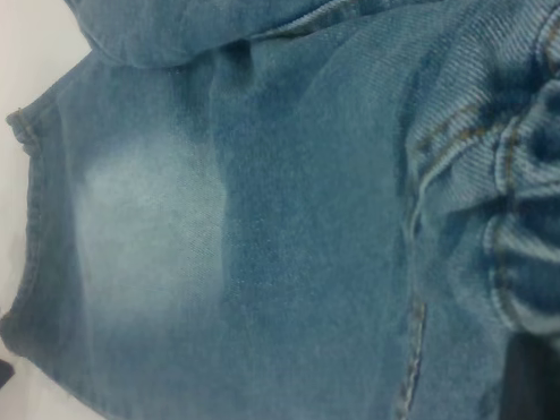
Question: Distance from camera to the surface at x=24, y=90: does it exceed 0.9 metres? True or false?
Answer: false

Question: Work out how far the surface at x=11, y=204 is from the camera's viewpoint. I need it in m.
Answer: about 0.55 metres

Question: Need depth of the surface at x=19, y=83 from the camera. I need it in m.
Answer: about 0.55 metres

Question: Compute the depth of the surface at x=5, y=302 in camera coordinates. I need it in m.
Answer: about 0.55 metres

Question: what is distance of the surface at x=17, y=281 to the camera
I need it in m.
Answer: about 0.53 metres

Question: Any idea how far the surface at x=17, y=281 is from the surface at x=39, y=87, in m?
Answer: about 0.15 metres

